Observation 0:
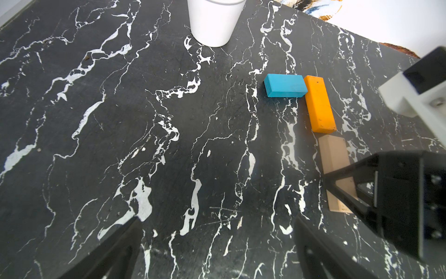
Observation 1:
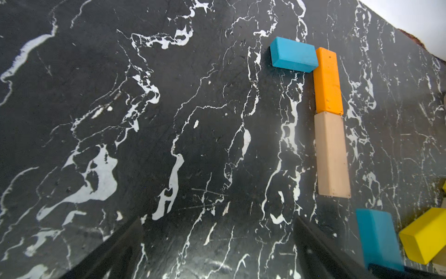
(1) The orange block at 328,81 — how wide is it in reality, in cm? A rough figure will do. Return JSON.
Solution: {"answer_cm": 3}
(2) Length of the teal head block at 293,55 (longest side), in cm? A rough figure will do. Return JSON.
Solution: {"answer_cm": 6}
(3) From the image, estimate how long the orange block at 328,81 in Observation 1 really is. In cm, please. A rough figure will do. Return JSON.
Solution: {"answer_cm": 9}
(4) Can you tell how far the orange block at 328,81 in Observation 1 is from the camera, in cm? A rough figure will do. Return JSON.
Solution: {"answer_cm": 20}
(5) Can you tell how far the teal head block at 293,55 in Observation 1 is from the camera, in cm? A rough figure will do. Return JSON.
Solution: {"answer_cm": 19}
